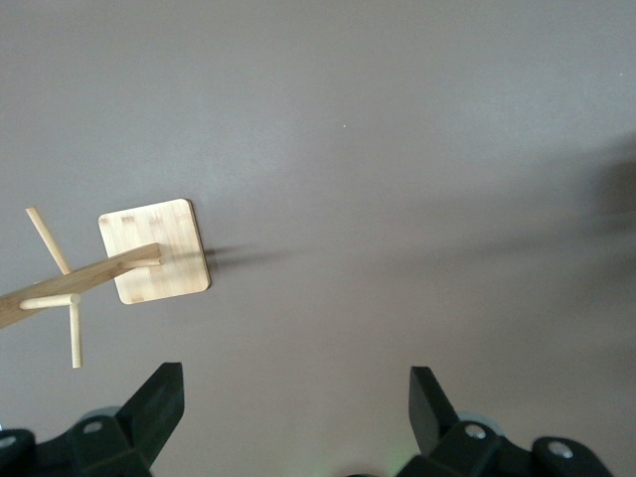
The point at column 601, row 120 — depth, in cm?
~60.3 centimetres.
Distance of the point at column 65, row 315 relative to the point at column 40, row 43, in cm?
~45.4 centimetres.
What is the distance between the camera and the point at column 618, row 207, in cm?
~62.4 centimetres.
Please tell me the depth of the point at column 65, row 315 as seen from the camera. Use cm.
~68.3 centimetres.
Need depth of the point at column 40, row 43 from the camera. Use cm.
~60.8 centimetres.
i need the depth for the point at column 408, row 64
Use cm.
~59.7 centimetres.
From the camera, how far is the point at column 446, row 243, in cm?
~64.2 centimetres.
